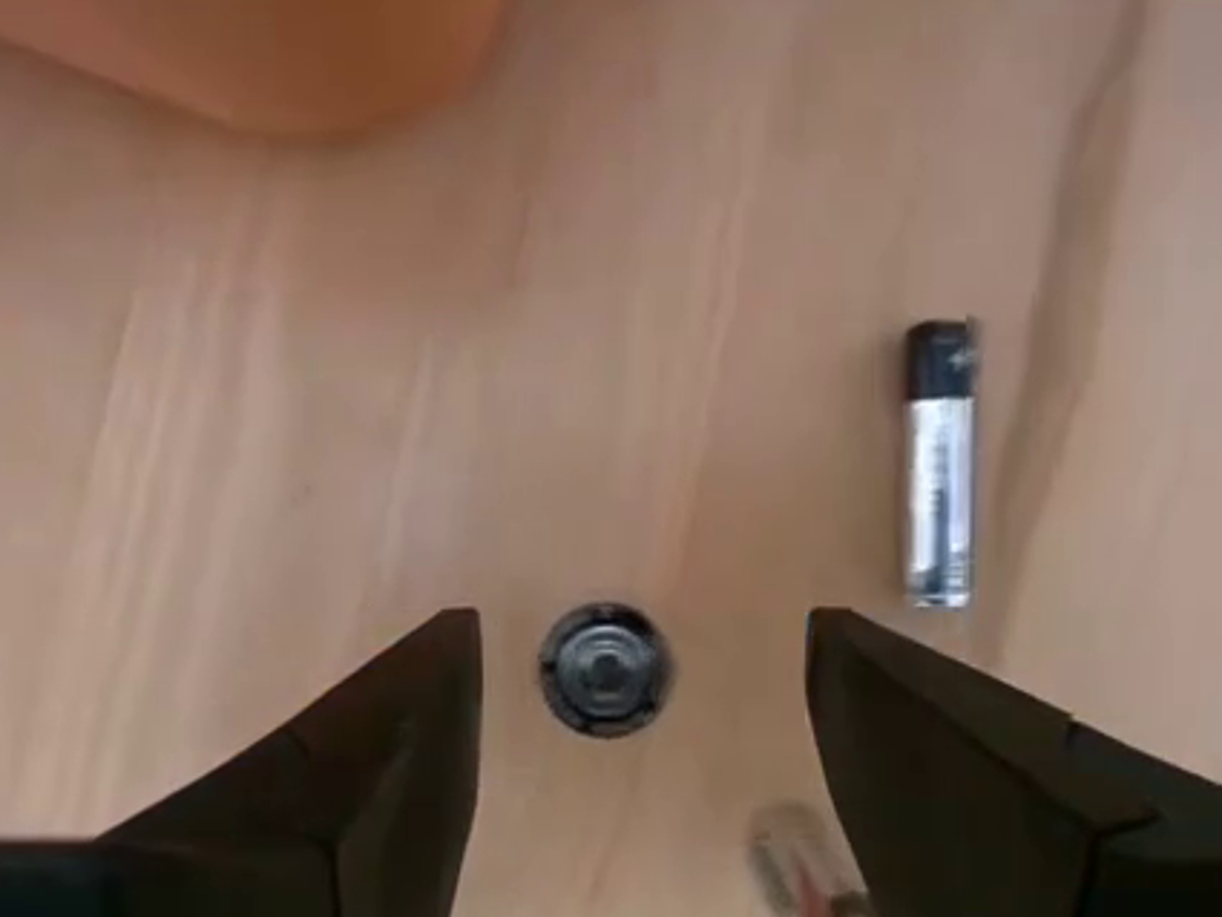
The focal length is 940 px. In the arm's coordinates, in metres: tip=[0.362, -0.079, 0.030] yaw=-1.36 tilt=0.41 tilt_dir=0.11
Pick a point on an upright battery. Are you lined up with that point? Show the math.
Upright battery: at (605, 668)
Going straight down, the gripper lands at: (646, 658)
Gap right in the picture ≈ -0.006 m
Gap up in the picture ≈ 0.000 m
Picture right, in the arm's axes = (cos(yaw), sin(yaw)) = (cos(-1.36), sin(-1.36)) = (0.209, -0.978)
Picture up, in the arm's axes = (-sin(yaw), cos(yaw)) = (0.978, 0.209)
Move = gap right * picture right + gap up * picture up = -0.006 * (0.209, -0.978) + 0.000 * (0.978, 0.209) = (-0.001, 0.006) m
Goal = tip + move = (0.362, -0.079) + (-0.001, 0.006) = (0.361, -0.073) m
Distance to move = sqrt((-0.001)^2 + 0.006^2) = 0.006 m
Lined up (within 0.02 m)? 0.006 < 0.02, so yes
